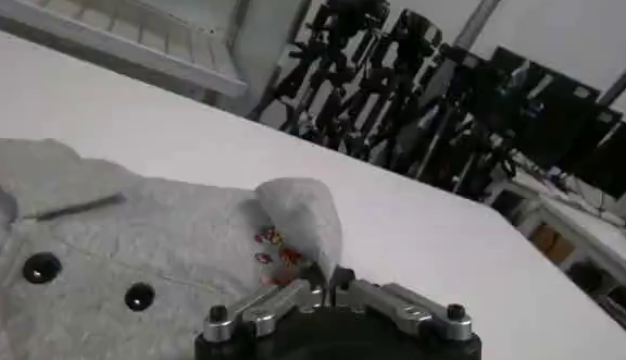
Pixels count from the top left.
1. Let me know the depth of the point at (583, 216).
The point at (583, 216) sits about 55.2 in away.
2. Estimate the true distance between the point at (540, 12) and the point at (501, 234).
Around 65.9 in.
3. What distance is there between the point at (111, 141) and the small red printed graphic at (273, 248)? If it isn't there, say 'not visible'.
Straight line: 7.0 in.
